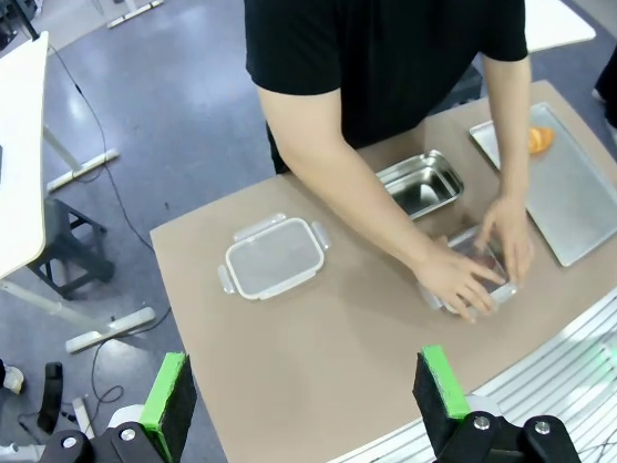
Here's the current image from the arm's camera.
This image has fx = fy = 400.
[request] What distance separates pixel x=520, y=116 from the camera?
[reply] roughly 68.6 centimetres
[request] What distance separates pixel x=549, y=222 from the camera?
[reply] roughly 82.1 centimetres
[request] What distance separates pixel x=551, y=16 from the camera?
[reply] roughly 118.2 centimetres
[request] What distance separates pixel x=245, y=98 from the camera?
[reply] roughly 220.3 centimetres
